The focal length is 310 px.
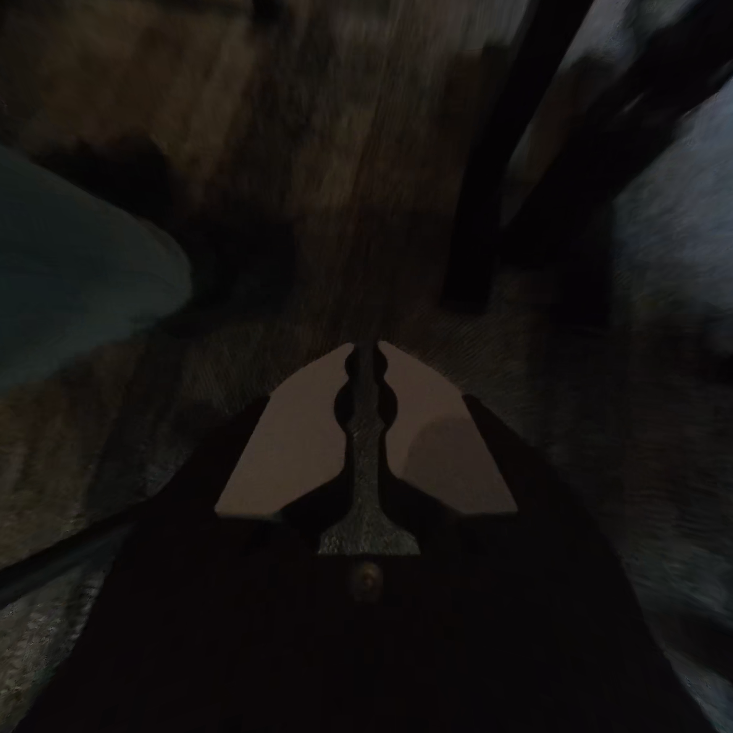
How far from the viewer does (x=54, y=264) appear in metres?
0.212

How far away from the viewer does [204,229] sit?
0.521m

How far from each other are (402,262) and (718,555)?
61.0cm

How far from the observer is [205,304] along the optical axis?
18.73 inches

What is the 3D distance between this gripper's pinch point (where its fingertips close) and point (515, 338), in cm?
41.6

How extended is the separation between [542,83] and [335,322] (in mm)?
410

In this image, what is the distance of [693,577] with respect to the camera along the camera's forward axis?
1.359ft

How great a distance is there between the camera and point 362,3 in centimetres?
63.3

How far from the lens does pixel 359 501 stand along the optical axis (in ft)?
1.489

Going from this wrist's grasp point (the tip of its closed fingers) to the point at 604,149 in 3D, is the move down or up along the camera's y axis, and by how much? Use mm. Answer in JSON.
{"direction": "up", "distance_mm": 227}

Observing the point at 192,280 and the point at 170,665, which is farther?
the point at 192,280

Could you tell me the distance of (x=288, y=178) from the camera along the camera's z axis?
0.543 meters

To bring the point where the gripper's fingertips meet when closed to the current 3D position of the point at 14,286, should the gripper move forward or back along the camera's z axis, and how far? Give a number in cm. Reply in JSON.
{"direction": "forward", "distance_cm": 5.0}

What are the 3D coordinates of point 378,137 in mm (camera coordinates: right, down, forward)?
(23, -419, 564)

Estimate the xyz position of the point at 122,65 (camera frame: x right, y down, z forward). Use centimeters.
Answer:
(-46.9, -57.8, 59.2)

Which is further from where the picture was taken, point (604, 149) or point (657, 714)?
point (604, 149)

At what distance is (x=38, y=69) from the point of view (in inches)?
23.11

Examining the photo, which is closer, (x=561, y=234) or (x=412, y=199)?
(x=561, y=234)

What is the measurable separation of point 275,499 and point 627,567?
1.862 feet

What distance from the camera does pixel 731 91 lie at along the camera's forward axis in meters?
0.594

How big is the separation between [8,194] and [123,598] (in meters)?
0.247

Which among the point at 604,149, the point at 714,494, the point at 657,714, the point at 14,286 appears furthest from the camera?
the point at 714,494

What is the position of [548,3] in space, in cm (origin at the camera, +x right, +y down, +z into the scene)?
(19.6, -39.3, 33.3)

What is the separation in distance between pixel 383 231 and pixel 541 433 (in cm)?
40.7

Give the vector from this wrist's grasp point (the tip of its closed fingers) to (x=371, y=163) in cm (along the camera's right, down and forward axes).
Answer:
(0.8, -35.6, 40.8)

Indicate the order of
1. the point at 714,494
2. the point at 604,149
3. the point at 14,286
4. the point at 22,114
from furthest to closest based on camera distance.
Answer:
the point at 22,114 → the point at 714,494 → the point at 604,149 → the point at 14,286

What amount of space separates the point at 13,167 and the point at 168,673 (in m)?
0.277
